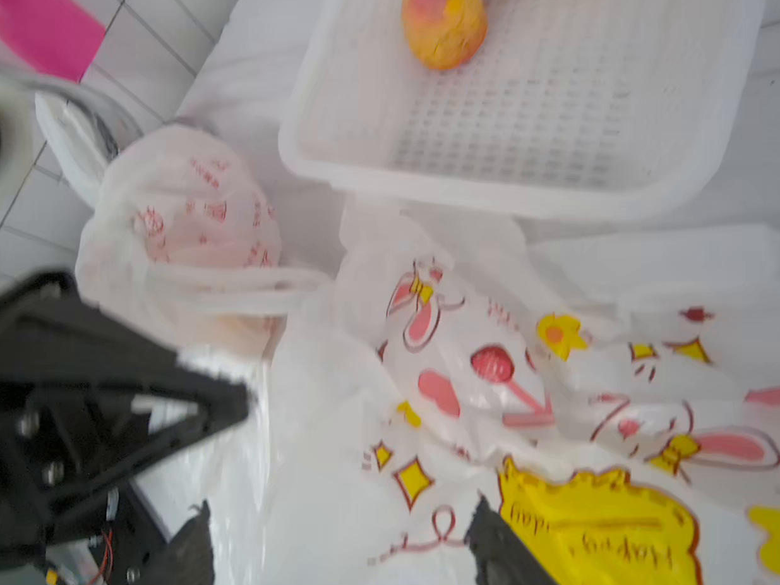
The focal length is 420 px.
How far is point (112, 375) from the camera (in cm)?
13.8
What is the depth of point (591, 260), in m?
0.300
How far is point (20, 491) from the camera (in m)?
0.144
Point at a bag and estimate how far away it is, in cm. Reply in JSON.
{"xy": [179, 255], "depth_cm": 35.0}
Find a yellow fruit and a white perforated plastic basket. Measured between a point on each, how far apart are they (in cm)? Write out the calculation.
Yellow fruit: at (444, 18), depth ≈ 34.1 cm
White perforated plastic basket: at (579, 124), depth ≈ 32.8 cm
Difference across the image ≈ 13.2 cm
Depth difference = 34.1 - 32.8 = 1.3 cm
Total distance = √(difference across the image² + depth difference²) = √(13.2² + 1.3²) = 13.3 cm
